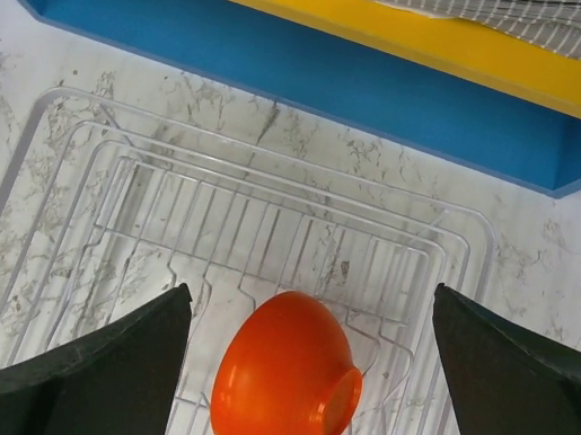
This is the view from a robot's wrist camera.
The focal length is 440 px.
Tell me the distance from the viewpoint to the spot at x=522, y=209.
0.379m
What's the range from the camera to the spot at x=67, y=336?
0.380m
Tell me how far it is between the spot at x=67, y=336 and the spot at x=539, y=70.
0.405m
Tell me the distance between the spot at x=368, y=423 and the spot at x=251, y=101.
0.298m
